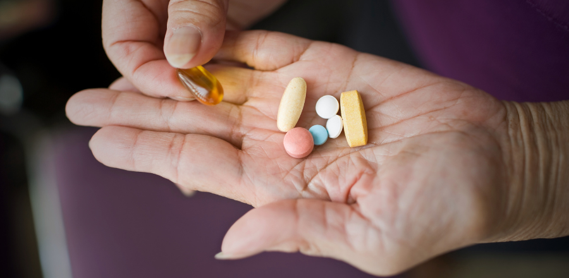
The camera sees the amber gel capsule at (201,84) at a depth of 13.9 centimeters.
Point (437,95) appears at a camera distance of 13.6 centimeters.
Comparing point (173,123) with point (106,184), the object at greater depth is point (106,184).
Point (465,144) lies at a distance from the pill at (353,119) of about 3.7 centimeters.
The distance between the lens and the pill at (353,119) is 13.6 centimeters.
